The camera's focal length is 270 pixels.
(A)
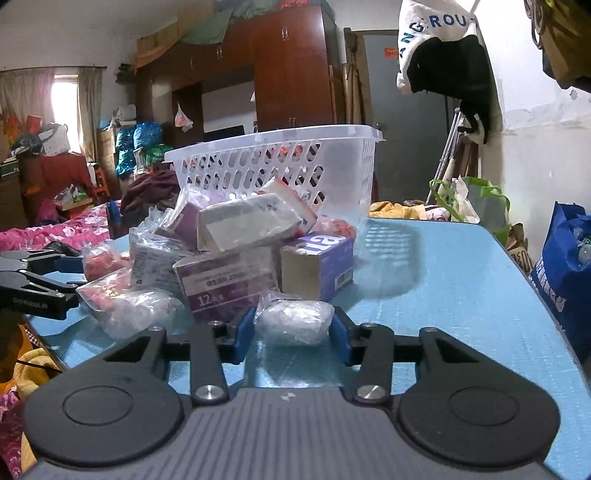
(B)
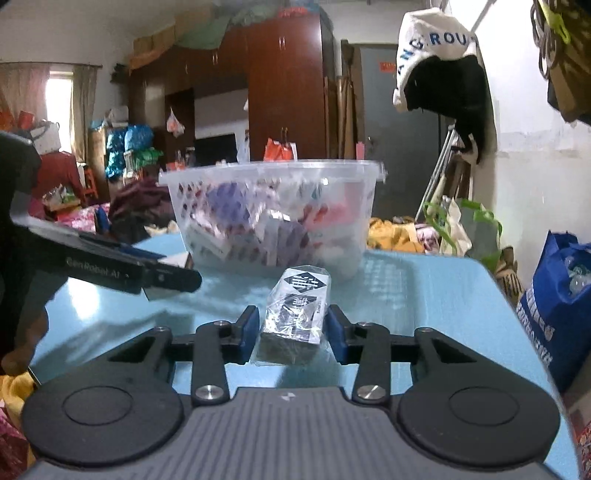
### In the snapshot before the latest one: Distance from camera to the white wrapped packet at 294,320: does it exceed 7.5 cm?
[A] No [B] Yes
[B]

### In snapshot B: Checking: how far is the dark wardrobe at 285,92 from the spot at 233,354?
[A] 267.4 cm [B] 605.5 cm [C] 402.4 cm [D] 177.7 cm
[A]

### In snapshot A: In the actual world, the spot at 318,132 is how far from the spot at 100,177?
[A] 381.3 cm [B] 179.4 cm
[A]

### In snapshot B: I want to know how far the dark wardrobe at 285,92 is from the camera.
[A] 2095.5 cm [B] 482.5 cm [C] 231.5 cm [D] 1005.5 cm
[C]

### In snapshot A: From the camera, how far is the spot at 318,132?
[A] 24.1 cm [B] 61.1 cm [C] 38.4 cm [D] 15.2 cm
[A]

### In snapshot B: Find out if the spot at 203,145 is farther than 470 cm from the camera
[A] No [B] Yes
[A]

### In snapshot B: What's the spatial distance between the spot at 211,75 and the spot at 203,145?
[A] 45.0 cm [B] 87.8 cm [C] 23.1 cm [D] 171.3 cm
[B]

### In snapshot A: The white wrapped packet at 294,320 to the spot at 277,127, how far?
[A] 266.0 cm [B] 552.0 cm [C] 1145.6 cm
[A]

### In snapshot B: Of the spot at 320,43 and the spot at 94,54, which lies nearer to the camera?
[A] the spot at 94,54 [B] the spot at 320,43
[B]

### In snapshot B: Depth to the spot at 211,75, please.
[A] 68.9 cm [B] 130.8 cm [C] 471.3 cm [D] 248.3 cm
[D]

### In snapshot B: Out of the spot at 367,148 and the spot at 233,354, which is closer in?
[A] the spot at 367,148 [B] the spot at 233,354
[B]

